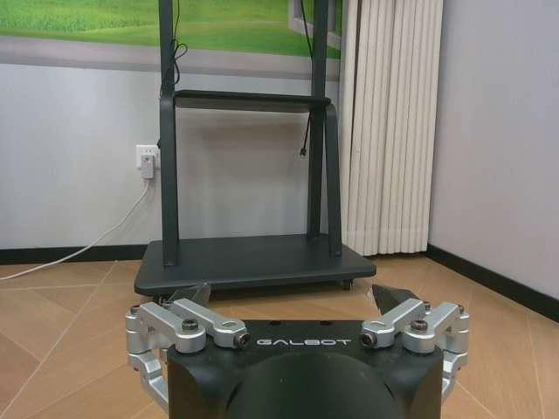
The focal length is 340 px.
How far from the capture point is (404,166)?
130.3 centimetres

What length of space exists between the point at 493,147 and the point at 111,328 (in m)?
1.233

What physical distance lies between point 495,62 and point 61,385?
1.420m

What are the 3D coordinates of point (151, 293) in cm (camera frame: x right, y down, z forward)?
(-31.6, 21.1, 87.3)

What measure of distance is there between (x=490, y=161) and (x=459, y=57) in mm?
399

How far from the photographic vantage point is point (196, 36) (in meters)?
1.214

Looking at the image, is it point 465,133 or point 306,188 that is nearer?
point 465,133

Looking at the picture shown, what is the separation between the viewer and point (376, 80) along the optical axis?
48.13 inches

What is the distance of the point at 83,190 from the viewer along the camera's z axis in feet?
4.046

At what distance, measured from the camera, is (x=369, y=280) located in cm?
115.7

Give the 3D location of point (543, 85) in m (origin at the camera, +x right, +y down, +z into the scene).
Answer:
(0.737, -0.348, 0.932)

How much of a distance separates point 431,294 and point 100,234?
1171mm

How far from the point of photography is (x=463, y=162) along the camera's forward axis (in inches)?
47.69

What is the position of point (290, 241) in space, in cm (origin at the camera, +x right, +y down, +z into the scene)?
(5.7, 11.1, 127.9)

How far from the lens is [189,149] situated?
1280 mm

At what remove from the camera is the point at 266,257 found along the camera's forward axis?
1.108m

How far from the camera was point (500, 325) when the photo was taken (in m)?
0.879

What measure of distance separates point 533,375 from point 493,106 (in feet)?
2.626

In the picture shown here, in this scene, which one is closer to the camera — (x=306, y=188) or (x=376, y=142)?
(x=376, y=142)

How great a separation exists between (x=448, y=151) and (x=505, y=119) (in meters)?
0.247

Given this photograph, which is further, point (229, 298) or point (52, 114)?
point (52, 114)
